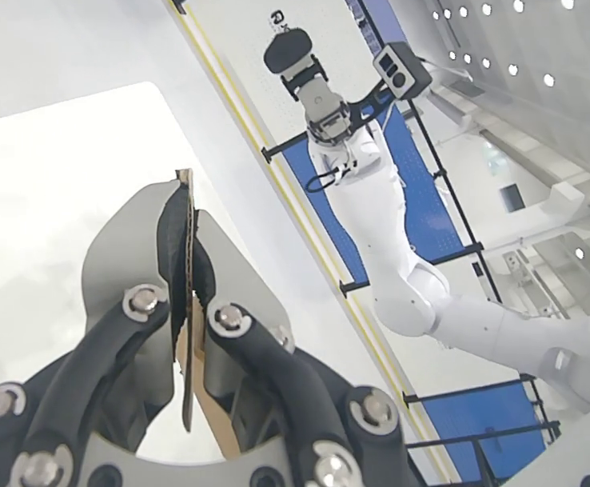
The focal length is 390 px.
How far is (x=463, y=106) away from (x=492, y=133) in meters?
0.571

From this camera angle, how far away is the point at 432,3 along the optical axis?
6.071m

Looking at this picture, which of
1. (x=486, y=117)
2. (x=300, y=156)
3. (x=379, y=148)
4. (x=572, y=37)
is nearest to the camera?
(x=379, y=148)

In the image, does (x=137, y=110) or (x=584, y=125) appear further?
(x=584, y=125)

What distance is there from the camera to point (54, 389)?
0.062m

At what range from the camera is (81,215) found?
0.431 m

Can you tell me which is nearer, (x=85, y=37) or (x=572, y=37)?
(x=85, y=37)

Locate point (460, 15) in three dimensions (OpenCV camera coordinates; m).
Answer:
(2.457, -3.393, 6.118)

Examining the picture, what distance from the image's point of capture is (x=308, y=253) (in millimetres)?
3319

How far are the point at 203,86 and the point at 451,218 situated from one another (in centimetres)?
221.3

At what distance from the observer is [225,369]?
8.6 centimetres

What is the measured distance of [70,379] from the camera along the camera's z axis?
0.064 m

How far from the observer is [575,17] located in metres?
4.631

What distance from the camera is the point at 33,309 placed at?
33.2 centimetres

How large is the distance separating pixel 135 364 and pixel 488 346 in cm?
70.7

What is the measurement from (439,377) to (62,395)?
4.317 metres

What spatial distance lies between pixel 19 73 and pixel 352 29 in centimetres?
238.5

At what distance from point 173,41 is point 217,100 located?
52.1 cm

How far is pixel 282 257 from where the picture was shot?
2786 millimetres

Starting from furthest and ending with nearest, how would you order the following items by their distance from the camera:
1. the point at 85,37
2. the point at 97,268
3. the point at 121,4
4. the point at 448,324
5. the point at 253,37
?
the point at 253,37, the point at 121,4, the point at 85,37, the point at 448,324, the point at 97,268

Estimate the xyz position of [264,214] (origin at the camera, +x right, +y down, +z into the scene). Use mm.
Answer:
(-216, -204, 2773)

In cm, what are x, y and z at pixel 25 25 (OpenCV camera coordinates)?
(-101.2, -84.9, 120.2)
